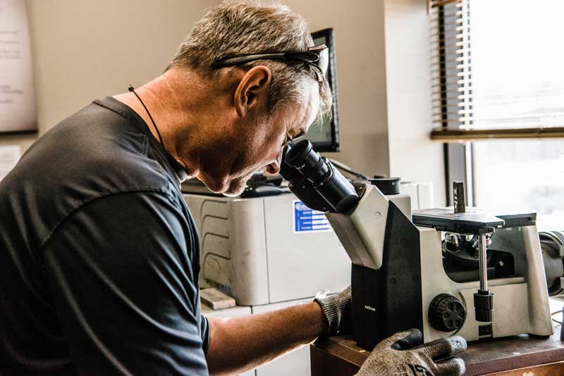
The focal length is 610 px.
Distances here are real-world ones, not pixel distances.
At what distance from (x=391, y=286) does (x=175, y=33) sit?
2.28 meters

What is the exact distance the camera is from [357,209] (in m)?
1.15

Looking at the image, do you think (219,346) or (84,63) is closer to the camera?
(219,346)

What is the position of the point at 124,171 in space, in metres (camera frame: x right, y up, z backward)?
(-0.22, 0.02, -0.86)

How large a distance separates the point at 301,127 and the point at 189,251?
399 mm

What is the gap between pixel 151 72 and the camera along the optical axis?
304 centimetres

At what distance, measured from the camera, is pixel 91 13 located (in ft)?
9.51

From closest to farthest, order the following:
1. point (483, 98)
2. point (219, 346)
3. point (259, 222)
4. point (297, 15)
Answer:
point (297, 15)
point (219, 346)
point (259, 222)
point (483, 98)

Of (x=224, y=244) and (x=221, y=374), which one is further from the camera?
(x=224, y=244)

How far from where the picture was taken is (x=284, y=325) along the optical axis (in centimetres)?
139

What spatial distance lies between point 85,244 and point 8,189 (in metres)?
0.19

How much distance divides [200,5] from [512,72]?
174 centimetres

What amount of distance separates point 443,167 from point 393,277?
1.20 meters

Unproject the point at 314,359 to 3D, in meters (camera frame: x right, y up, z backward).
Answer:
(0.07, -0.37, -1.32)

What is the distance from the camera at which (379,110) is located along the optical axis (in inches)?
86.1

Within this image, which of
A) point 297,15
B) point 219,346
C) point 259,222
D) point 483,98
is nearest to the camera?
point 297,15

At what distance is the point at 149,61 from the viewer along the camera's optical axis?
3020 millimetres

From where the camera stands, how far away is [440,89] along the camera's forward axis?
2225 mm

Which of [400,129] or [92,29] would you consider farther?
[92,29]

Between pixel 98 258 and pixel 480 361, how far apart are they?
2.33 feet

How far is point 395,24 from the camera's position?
214 cm

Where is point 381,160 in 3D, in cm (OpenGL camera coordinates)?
(36, 10, -220)

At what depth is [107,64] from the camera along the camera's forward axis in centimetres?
293
